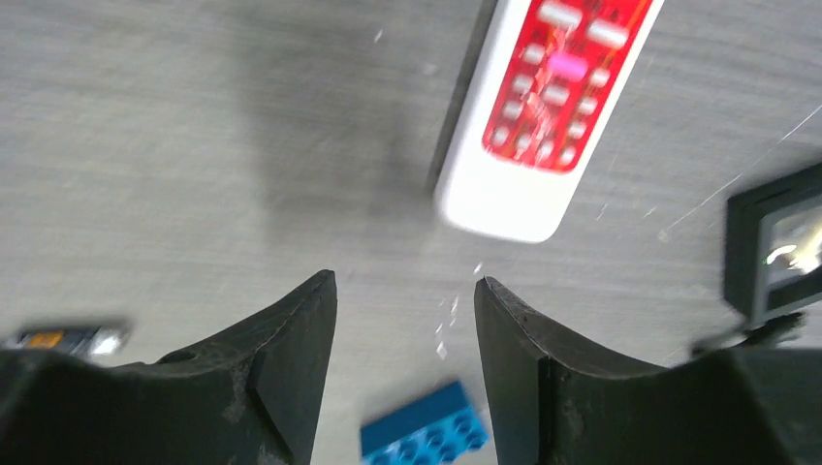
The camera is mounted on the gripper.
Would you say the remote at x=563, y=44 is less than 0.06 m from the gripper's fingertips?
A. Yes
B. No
B. No
